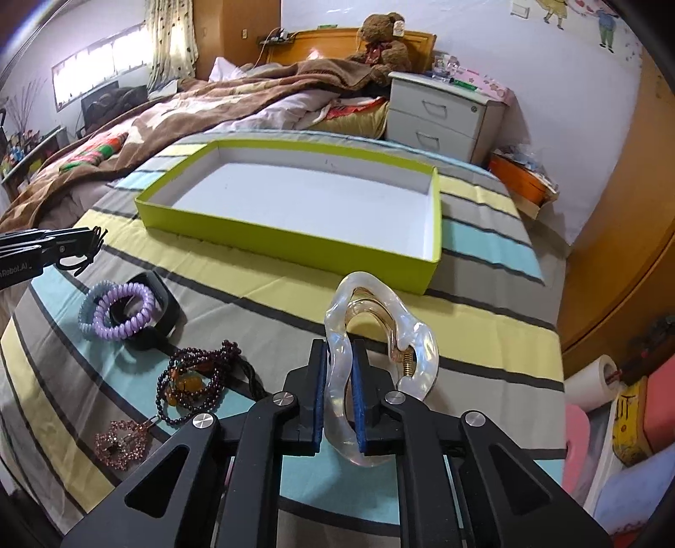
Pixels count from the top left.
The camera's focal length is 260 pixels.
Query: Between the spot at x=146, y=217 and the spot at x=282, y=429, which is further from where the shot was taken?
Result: spot at x=146, y=217
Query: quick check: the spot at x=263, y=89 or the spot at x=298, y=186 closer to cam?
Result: spot at x=298, y=186
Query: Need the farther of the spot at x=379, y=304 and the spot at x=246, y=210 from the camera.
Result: spot at x=246, y=210
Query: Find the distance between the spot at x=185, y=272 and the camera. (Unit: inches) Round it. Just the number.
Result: 7
